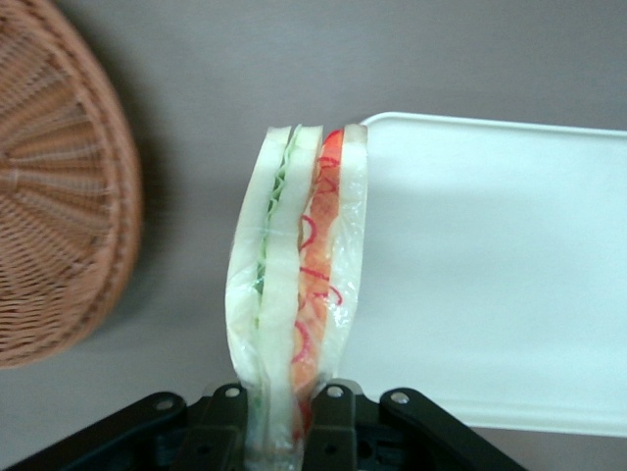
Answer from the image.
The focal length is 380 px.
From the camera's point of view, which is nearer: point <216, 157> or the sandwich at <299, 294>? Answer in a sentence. Pretty sure it's the sandwich at <299, 294>.
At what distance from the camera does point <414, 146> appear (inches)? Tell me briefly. 11.1 in.
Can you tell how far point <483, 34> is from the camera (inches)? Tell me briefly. 10.2 in, roughly.
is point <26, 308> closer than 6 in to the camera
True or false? false
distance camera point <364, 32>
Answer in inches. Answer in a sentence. That's 10.3 in.
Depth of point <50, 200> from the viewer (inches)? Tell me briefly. Around 11.3 in.
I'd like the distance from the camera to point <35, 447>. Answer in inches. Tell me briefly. Maybe 14.8 in.
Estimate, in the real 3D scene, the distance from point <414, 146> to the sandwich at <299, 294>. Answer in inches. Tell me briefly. About 7.7 in.
